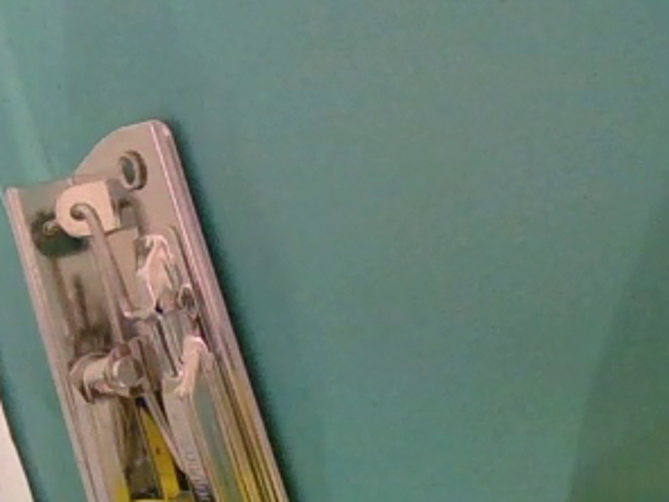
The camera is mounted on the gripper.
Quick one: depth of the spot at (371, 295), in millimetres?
104
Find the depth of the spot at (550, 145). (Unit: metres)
0.08
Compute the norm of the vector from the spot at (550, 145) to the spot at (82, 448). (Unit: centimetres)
8
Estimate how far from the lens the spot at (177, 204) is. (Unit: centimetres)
12
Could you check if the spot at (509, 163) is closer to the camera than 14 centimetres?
yes
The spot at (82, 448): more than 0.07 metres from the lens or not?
yes
